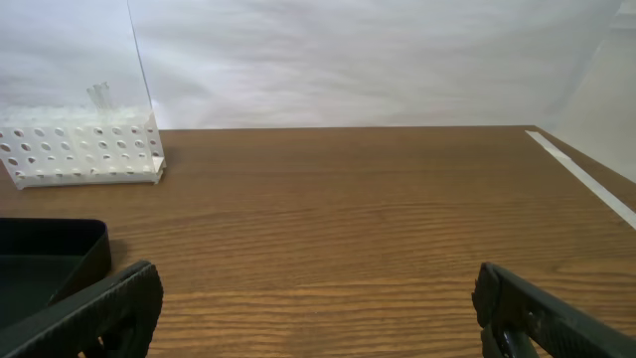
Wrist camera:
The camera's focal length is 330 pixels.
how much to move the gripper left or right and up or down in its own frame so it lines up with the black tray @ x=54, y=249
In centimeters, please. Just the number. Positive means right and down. (-26.7, 13.9)
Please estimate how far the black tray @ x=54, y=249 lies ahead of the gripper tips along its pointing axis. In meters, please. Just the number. 0.176
